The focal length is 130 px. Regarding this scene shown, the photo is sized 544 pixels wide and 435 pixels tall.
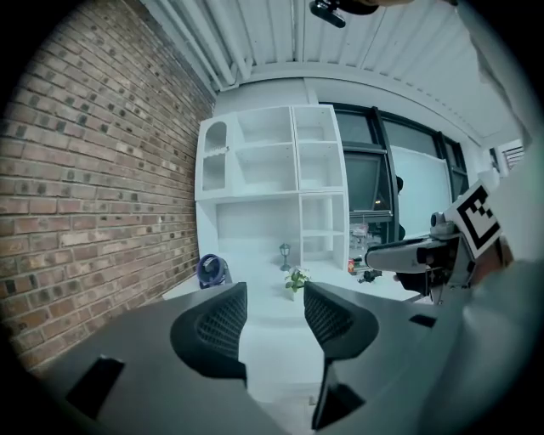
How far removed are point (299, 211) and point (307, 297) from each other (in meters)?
0.68

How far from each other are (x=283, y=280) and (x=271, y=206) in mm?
593

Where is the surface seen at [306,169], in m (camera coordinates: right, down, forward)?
(0.250, -0.386, 0.962)

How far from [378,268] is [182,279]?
3.511 ft

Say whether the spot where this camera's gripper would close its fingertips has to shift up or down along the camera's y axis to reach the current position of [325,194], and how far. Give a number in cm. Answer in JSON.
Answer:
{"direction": "up", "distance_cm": 19.8}

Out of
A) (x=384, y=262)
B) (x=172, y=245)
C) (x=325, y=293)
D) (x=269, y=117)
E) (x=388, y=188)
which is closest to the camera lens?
(x=325, y=293)

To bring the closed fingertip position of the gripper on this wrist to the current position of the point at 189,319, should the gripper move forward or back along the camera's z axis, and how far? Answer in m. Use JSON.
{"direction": "back", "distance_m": 0.065}

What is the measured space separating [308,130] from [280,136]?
23.7 centimetres

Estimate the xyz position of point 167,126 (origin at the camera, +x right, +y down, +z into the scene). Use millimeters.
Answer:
(-714, -620, 603)

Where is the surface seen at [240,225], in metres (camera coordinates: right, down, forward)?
(-0.291, 0.061, 1.092)

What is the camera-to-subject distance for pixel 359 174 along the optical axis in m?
1.38

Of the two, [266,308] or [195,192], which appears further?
[195,192]

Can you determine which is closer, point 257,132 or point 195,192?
point 195,192

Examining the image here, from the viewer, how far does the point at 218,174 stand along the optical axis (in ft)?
2.70

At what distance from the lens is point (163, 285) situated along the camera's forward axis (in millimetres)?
587

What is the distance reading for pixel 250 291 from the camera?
586 mm

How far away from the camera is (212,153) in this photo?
0.77 meters

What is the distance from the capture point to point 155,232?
58.9 centimetres

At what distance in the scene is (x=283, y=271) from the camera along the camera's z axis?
0.82 metres

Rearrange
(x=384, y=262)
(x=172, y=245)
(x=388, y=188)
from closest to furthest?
(x=384, y=262) → (x=172, y=245) → (x=388, y=188)

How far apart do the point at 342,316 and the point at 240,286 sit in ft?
0.24

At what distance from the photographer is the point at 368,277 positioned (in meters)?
1.10

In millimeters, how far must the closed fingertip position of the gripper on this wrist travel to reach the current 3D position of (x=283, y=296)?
525

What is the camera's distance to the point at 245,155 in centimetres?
85.0

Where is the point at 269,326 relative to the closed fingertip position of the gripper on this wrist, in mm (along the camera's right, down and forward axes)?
(-29, 422, 358)

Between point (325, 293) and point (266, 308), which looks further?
point (266, 308)

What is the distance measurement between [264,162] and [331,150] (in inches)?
20.46
